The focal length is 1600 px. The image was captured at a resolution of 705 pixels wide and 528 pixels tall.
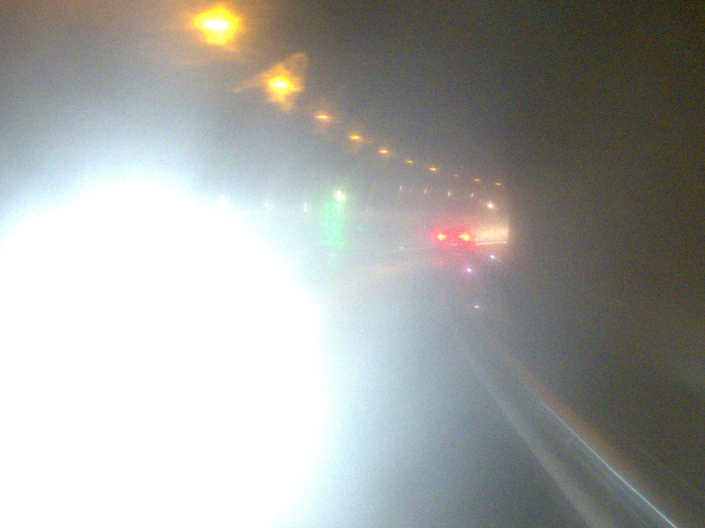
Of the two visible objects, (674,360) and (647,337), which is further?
(647,337)

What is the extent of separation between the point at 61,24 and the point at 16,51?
7.99 ft

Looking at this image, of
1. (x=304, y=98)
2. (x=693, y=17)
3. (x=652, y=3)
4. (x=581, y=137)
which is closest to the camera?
(x=693, y=17)

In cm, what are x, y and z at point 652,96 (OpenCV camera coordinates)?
(317, -175, 1691)

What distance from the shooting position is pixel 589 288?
22.8 metres

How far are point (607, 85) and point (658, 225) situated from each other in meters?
3.69

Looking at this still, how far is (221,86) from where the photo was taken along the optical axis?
4007 cm

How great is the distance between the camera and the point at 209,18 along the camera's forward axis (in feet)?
87.5

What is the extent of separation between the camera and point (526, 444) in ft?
38.7

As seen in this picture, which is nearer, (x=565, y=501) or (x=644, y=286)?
(x=565, y=501)

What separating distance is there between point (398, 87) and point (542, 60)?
1325 cm

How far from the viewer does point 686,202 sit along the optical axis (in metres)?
15.6

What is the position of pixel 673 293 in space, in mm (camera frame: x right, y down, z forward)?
(3170, 284, 15836)

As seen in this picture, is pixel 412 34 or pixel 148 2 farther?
pixel 412 34

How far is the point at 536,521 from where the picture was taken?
28.7 ft

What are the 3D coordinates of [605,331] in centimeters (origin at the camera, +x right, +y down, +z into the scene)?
(315, 84, 1999)

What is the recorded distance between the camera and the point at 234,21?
26421mm

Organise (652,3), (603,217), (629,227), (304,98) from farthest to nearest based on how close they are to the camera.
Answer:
(304,98)
(603,217)
(629,227)
(652,3)

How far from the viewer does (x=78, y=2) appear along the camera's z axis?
24.9m

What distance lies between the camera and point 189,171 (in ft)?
164

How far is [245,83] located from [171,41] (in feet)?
32.9

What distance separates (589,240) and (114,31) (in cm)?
964

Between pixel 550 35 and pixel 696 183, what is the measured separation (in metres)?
9.57
